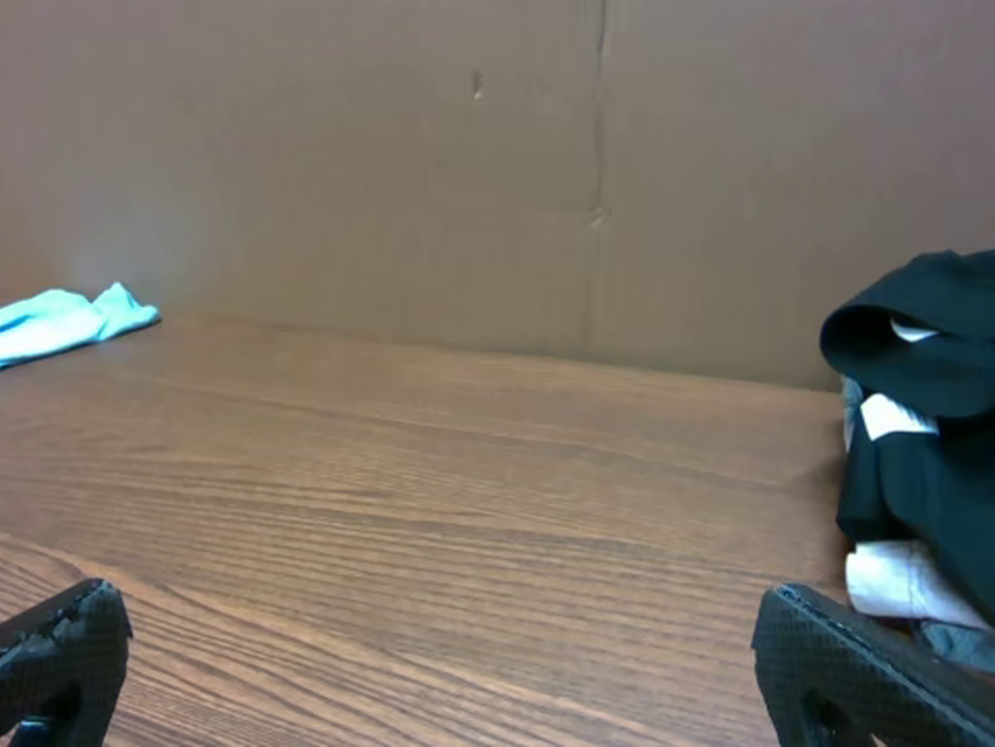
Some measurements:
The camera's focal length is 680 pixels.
end effector to the black garment seen at 991,488 axial ... 182 millimetres
the black garment seen at 991,488 side relative to gripper (left/right) ... right
